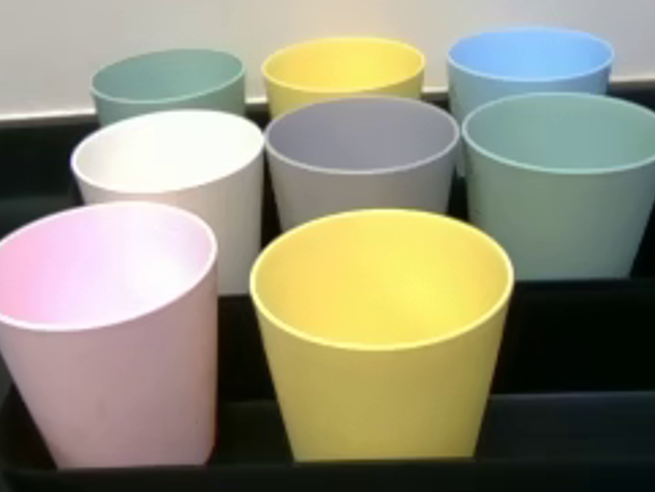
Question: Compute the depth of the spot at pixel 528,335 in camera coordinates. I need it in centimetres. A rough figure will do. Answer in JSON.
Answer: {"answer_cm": 32}

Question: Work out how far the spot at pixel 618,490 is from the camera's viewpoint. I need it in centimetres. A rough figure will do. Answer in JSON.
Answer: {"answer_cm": 26}

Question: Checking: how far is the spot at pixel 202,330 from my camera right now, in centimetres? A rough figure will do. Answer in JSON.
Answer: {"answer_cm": 27}

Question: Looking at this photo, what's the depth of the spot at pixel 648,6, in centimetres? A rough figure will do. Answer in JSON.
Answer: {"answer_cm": 47}

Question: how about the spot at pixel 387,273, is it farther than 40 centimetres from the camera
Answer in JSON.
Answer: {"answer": false}

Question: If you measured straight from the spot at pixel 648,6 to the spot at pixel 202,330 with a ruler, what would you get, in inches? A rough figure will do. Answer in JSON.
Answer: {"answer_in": 12}

